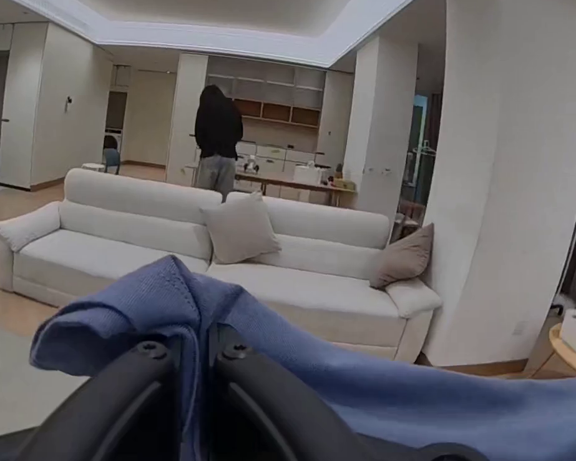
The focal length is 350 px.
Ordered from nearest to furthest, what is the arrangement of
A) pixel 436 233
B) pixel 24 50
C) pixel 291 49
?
pixel 436 233 → pixel 24 50 → pixel 291 49

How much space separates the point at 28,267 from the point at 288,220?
167.8cm

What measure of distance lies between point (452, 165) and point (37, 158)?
4.77 meters

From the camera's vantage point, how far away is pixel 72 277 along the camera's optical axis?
5.600 ft

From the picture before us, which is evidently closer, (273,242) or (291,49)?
(273,242)

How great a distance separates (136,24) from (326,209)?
14.288ft

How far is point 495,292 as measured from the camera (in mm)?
1797

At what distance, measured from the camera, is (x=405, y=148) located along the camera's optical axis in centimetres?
360.6

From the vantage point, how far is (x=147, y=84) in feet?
17.03

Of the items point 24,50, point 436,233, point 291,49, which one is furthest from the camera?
point 291,49

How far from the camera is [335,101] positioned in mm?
5120

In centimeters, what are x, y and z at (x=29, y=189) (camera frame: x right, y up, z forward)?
(-343.3, 45.7, 384.0)

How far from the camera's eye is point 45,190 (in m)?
4.16

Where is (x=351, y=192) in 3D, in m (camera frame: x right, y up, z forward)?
(0.682, 0.389, 3.754)

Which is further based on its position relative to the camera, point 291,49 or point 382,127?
point 291,49

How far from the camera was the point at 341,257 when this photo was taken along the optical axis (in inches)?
92.76

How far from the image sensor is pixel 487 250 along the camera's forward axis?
1.72 m

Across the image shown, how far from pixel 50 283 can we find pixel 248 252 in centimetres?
122.0

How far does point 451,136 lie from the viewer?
1.99m

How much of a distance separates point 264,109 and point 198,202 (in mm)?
3275

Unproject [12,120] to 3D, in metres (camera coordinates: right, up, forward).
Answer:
(-3.642, 1.393, 3.555)

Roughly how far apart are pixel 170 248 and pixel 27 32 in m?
3.90
